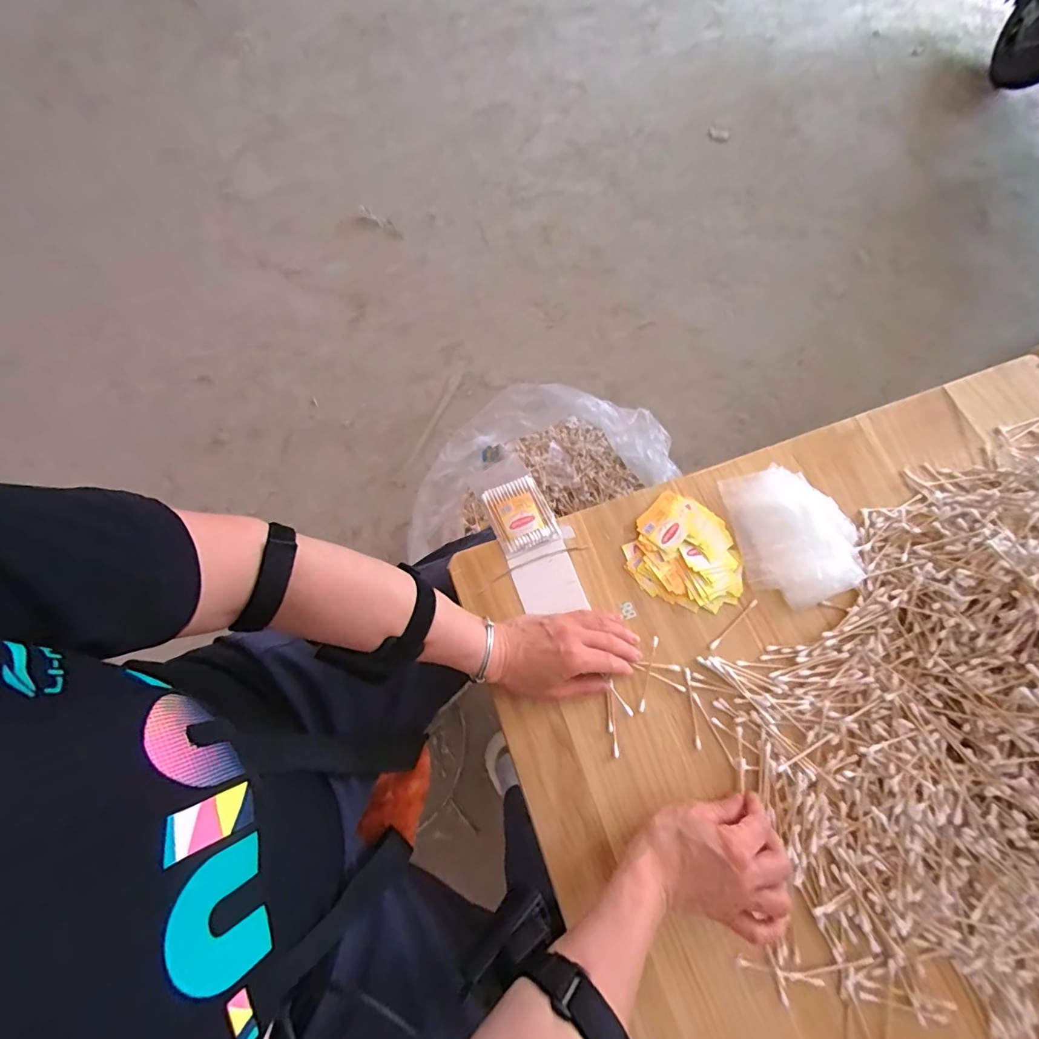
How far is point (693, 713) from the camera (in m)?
0.44
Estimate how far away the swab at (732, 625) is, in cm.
46.9
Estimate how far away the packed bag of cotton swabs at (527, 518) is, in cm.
49.9
